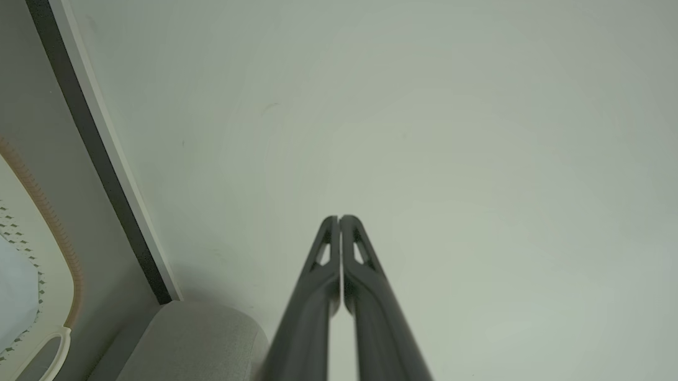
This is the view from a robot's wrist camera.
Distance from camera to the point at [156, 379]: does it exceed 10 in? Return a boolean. True
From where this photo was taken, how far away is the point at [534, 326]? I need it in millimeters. Roughly 843 mm
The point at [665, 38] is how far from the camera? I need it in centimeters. Roughly 46.9 cm
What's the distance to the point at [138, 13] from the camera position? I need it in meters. Roughly 0.464 m
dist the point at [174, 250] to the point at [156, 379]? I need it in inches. Roughly 11.5 in
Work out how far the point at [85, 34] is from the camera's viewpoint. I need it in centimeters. Roughly 47.9 cm
